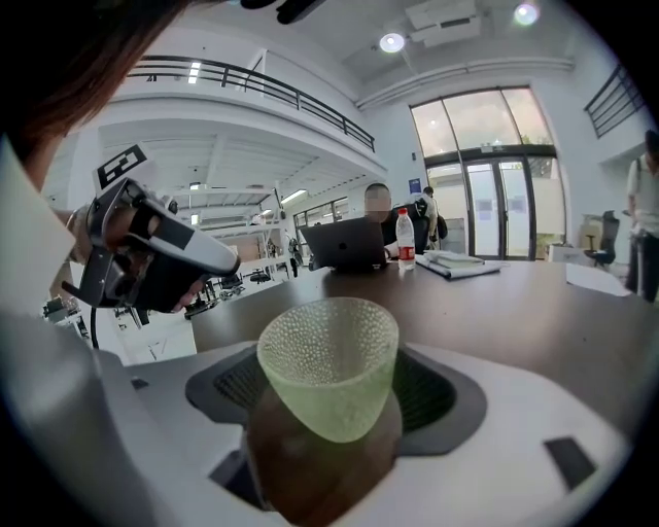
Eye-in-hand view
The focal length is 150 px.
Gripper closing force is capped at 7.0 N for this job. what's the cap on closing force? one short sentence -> The closing force is capped at 7.0 N.
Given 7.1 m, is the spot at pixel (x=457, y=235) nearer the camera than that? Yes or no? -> Yes
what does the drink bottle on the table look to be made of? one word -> Plastic
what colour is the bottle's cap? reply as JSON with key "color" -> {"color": "red"}
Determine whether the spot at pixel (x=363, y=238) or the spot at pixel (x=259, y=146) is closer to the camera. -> The spot at pixel (x=363, y=238)
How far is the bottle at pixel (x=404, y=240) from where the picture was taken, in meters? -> 0.53 m
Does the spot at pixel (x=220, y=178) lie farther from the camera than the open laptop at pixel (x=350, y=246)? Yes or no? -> Yes
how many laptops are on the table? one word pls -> One
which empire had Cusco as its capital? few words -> The Inca Empire
